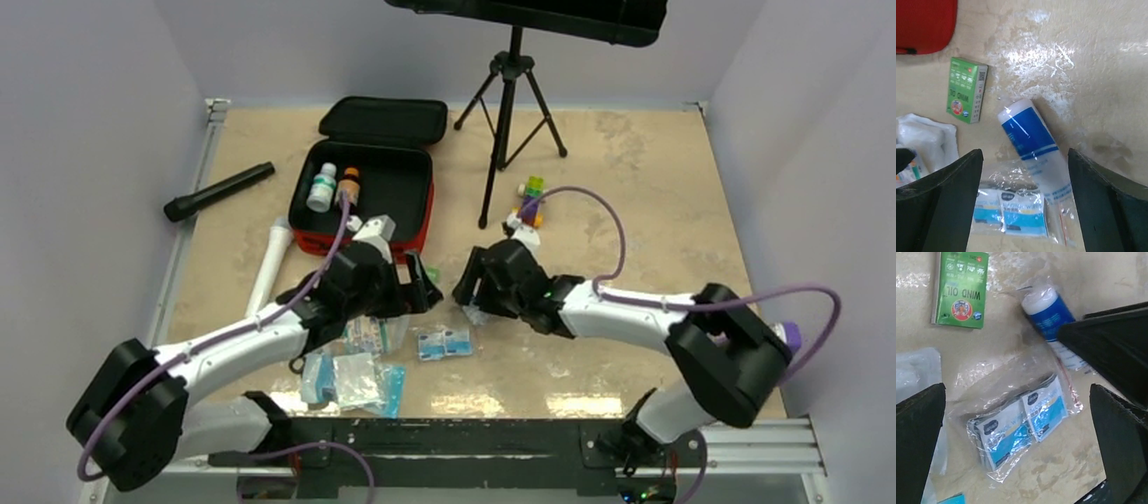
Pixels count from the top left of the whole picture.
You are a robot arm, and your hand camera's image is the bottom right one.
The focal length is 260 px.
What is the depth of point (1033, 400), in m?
0.236
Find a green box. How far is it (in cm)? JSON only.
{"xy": [960, 285], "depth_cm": 18.4}
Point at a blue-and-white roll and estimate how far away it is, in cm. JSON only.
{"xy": [1046, 315], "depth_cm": 21.4}
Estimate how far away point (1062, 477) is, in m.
0.280
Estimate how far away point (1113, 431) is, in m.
0.109
